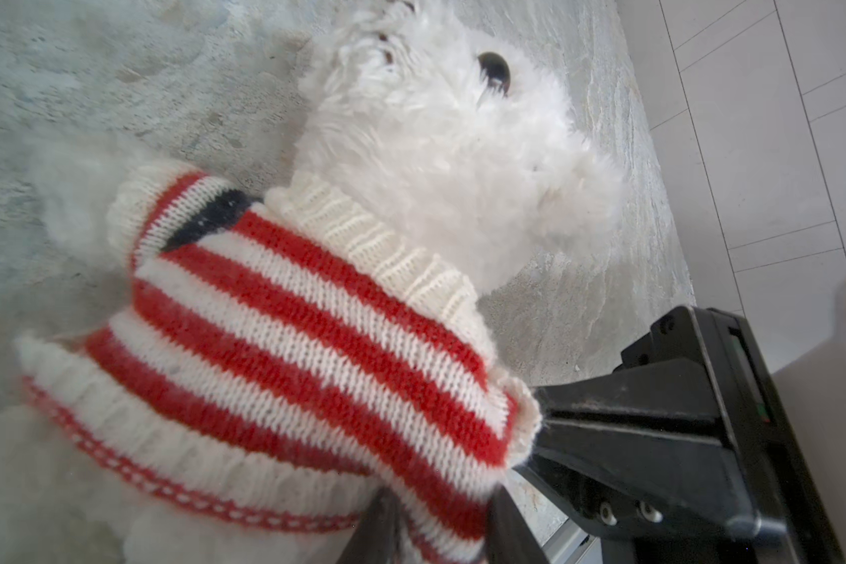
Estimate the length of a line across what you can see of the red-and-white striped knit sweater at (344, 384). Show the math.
Real size ≈ 12.1 cm
Endpoints: (133, 292), (520, 461)
Size in pixels = √((520 − 133)² + (461 − 292)²) = 422 px
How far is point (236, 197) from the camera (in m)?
0.110
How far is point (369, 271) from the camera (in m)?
0.093
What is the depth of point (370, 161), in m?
0.107
